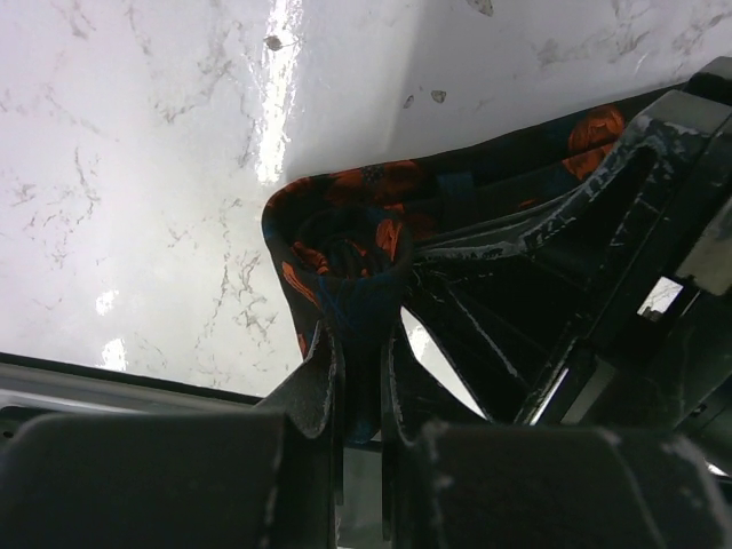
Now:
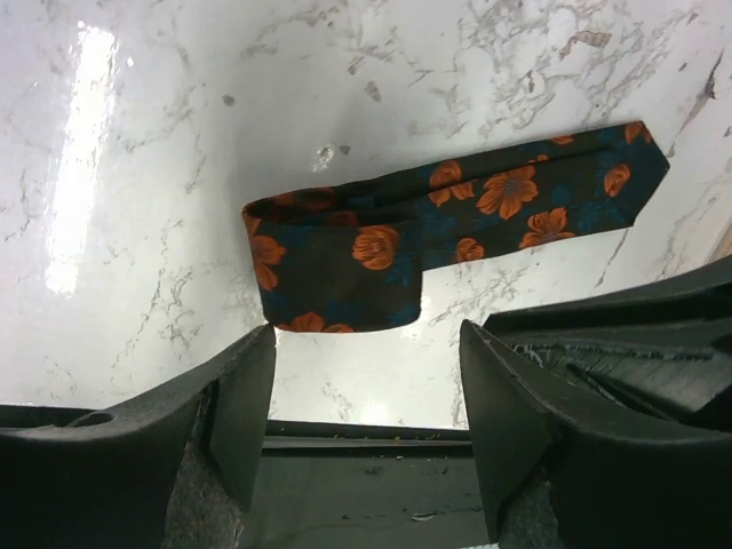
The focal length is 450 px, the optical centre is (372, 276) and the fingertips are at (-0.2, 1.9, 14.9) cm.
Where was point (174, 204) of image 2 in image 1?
[228, 180]
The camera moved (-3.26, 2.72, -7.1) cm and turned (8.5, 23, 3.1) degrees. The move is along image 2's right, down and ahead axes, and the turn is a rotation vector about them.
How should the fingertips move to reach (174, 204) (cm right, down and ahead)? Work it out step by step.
In image 1: (228, 180)
Lens distortion: small
Corrected for the turn = (228, 180) rotated by (-8.5, -23, -3.1) degrees = (-14, 249)
Shift in x = -14 - 174 = -188 px
Pixels from centre = -14 - 372 = -386 px
Depth = (focal length * move right - pixels from centre * move ahead) / shift = (450 * (-3.26) - (-386) * (-7.1)) / (-188) = (-1467 - 2740.6) / (-188) = -4207.6 / (-188) = 22.4 cm
Right of the camera = (x - centre x) * depth / focal length = (174 - 372) * 22.4 / 450 = -9.9 cm
Down from the camera = (y - centre y) * depth / focal length = (204 - 276) * 22.4 / 450 = -3.6 cm
From the fingertips = (right, down, depth) - fingertips = (-9.9, -3.6, 22.4) - (-0.2, 1.9, 14.9) = (-9.7, -5.5, 7.5) cm
If I closed now, would that point be between the fingertips? no
